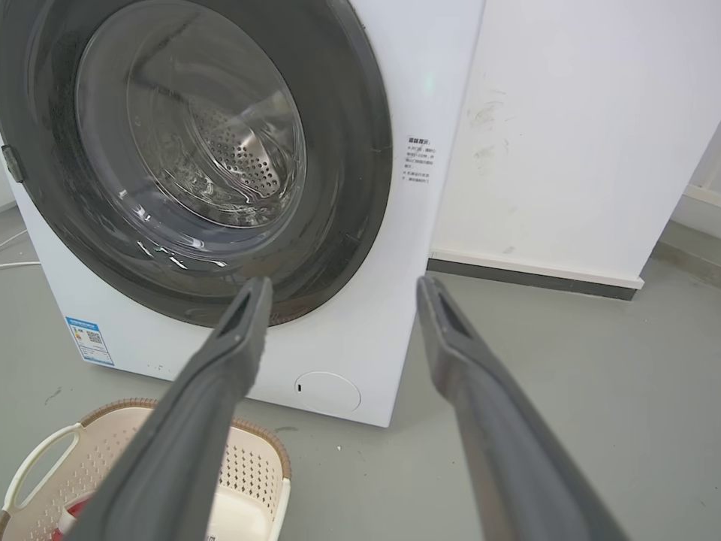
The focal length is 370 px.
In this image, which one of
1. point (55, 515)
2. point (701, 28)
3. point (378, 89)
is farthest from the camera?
point (701, 28)

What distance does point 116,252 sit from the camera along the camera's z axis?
49.4 centimetres

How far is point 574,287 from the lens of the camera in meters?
1.119

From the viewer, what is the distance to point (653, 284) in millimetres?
1214

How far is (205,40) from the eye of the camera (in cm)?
38.6

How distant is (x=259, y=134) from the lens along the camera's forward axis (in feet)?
1.509

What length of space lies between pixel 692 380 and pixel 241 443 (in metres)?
1.000

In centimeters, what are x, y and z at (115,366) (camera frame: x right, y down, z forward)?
(-47.8, 18.7, 68.8)

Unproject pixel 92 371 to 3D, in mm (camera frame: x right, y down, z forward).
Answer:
(-551, 208, 718)

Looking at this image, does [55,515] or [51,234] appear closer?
[55,515]

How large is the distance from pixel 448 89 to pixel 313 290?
0.875 ft

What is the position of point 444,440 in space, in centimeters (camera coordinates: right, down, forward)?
(15.1, 31.0, 68.5)

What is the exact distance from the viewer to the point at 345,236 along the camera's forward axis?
0.418 m

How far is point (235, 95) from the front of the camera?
43.0 cm

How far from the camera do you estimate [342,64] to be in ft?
1.071

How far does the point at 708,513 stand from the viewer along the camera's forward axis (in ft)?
2.020

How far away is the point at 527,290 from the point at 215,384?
1171 millimetres

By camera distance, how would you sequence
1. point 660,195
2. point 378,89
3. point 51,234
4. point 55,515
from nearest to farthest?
point 378,89 → point 55,515 → point 51,234 → point 660,195

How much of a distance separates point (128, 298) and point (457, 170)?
0.807 meters

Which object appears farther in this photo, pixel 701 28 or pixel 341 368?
pixel 701 28

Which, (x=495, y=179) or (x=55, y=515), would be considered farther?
(x=495, y=179)

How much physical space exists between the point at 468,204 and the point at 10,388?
112.4 cm

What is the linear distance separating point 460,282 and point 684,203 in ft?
2.732
